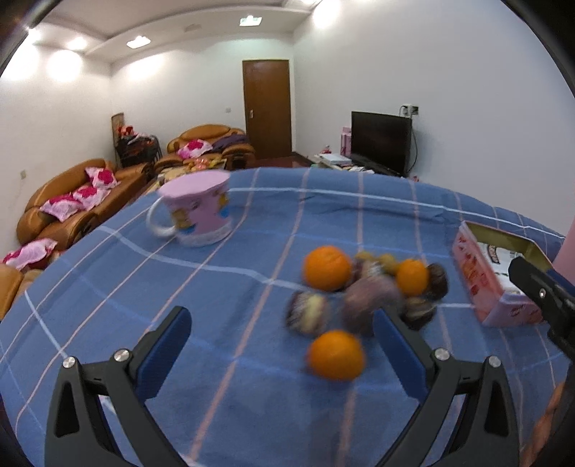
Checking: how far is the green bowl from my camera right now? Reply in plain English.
I can't answer that: there isn't a green bowl in the photo.
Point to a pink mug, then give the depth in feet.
196,208, 0.8 feet
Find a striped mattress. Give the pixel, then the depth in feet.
I can't spot any striped mattress.
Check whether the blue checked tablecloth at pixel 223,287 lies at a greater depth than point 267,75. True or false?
False
